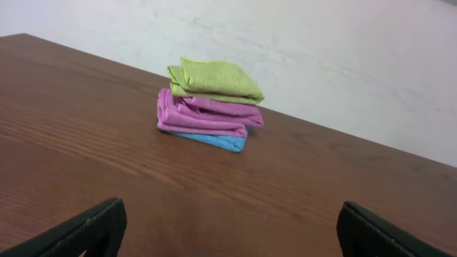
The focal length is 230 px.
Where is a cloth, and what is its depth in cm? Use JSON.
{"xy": [215, 79], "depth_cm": 39.1}
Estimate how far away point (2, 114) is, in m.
0.325
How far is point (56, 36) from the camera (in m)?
0.599
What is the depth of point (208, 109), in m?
0.380
